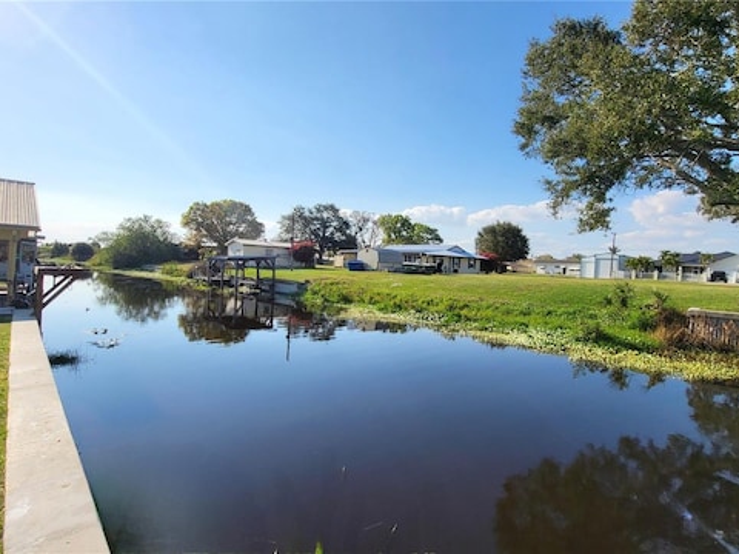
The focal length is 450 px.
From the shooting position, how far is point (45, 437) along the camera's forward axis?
4962 millimetres

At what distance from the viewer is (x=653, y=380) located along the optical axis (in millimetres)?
10852

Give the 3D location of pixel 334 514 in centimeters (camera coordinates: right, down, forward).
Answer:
(-38, 257, 488)

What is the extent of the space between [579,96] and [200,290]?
30150 millimetres

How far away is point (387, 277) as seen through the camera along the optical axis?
3382 cm

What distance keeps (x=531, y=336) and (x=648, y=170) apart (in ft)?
22.3

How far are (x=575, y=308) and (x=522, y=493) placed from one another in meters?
13.5

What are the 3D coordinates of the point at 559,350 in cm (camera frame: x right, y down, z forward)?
(589, 228, 1403)

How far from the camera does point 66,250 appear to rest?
67458 mm

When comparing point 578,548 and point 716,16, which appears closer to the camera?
point 578,548

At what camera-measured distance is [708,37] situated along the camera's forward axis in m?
13.1

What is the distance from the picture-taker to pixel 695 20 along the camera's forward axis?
1321cm

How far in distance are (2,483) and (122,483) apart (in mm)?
1589

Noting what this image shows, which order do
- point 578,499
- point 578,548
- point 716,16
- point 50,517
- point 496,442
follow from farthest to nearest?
point 716,16 → point 496,442 → point 578,499 → point 578,548 → point 50,517

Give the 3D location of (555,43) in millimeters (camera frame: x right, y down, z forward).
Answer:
(6774, -8516, 16530)

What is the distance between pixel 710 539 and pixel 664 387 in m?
6.65

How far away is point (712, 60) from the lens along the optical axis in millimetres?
12625

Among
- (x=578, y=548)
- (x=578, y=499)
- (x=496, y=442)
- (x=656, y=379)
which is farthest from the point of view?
(x=656, y=379)

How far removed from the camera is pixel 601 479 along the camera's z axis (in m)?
5.85

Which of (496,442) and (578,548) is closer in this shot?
(578,548)

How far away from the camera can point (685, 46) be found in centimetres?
1360

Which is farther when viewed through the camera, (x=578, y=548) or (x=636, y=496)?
(x=636, y=496)

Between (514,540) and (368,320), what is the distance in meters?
15.9
